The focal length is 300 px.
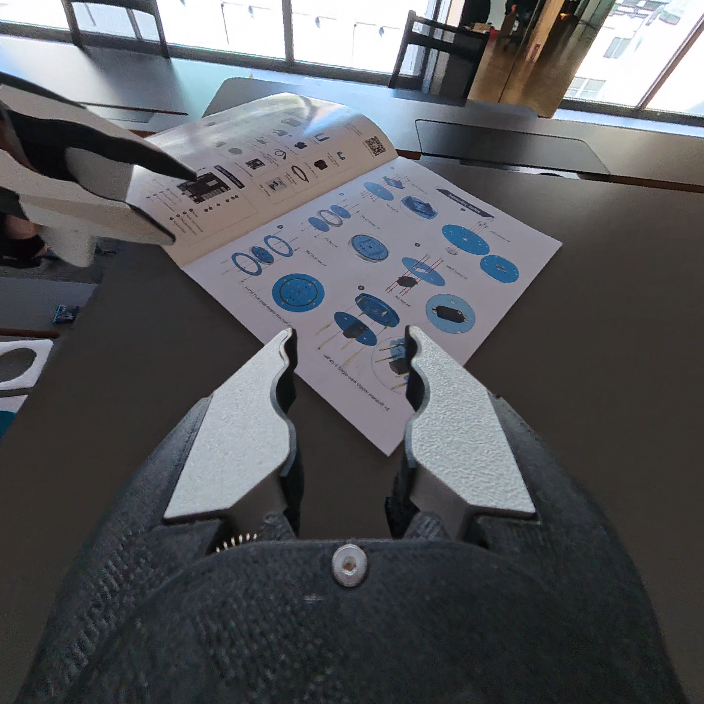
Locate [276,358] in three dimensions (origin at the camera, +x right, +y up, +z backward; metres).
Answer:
(-0.027, -0.003, -0.108)

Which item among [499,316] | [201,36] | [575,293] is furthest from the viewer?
[201,36]

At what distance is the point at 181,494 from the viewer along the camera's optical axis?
6.5 cm

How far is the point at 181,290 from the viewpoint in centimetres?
22.6

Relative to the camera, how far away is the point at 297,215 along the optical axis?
0.926ft

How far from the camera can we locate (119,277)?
0.226 metres

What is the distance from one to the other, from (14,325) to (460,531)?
3.440 feet

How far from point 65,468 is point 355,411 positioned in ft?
0.512

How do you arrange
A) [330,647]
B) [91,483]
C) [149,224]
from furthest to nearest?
[149,224] > [91,483] > [330,647]

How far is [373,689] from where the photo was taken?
3.8 centimetres

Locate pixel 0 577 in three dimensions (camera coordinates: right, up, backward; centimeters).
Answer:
(-15.4, -9.9, -13.3)

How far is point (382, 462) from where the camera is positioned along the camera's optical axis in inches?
6.88

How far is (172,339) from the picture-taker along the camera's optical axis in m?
0.204

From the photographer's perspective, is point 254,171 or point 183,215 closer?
point 183,215

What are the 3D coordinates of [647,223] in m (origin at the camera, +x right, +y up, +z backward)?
(0.337, 0.146, -0.342)

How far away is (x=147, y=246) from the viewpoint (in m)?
0.246

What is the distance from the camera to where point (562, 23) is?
2.198 meters

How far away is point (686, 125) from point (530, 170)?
4555mm

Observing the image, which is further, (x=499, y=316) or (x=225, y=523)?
(x=499, y=316)

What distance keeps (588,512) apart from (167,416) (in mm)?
194

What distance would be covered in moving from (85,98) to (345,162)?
1.571m

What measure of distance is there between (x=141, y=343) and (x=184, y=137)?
25.3cm

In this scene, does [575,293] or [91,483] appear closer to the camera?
[91,483]
